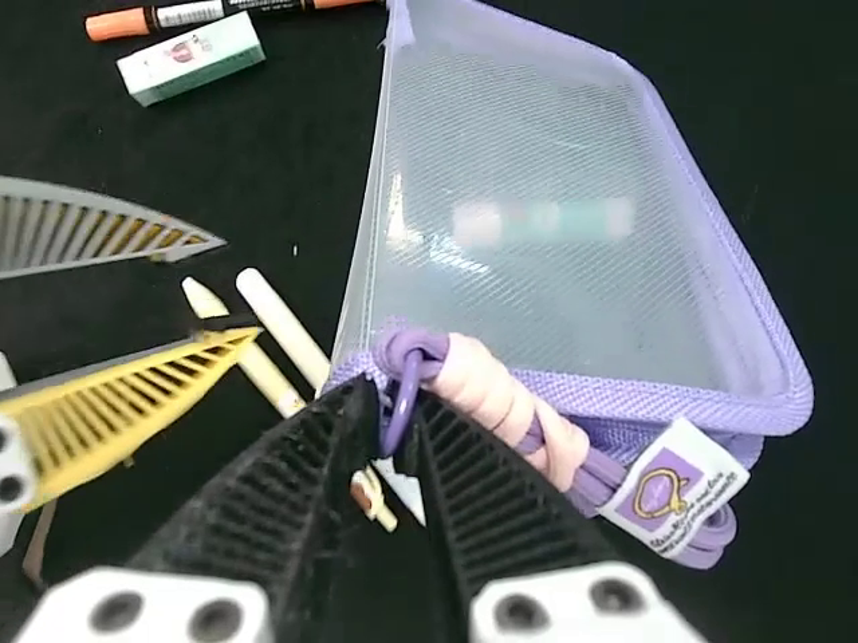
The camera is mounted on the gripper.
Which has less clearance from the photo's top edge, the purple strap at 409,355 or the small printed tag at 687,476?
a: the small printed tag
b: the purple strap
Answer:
b
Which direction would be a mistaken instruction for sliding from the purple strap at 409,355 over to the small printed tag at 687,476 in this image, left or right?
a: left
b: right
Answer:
a
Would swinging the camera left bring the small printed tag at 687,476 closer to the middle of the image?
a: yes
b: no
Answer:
b
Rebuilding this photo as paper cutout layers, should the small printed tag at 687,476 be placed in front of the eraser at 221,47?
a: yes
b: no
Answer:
a
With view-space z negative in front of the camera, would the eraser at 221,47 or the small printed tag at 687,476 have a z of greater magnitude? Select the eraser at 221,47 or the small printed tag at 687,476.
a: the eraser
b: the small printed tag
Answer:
a
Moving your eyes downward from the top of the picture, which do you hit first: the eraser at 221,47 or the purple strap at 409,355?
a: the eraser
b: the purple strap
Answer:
a
